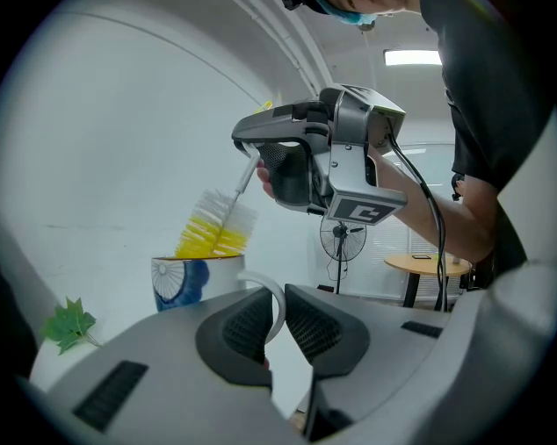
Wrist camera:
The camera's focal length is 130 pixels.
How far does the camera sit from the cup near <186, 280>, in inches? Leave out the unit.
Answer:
3.0
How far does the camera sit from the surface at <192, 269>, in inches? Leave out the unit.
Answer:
3.1
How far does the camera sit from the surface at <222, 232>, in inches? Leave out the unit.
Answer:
4.8
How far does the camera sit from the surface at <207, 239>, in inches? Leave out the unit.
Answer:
4.6
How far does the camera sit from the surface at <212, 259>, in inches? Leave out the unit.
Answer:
3.3
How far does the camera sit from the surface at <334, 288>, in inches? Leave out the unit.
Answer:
61.9
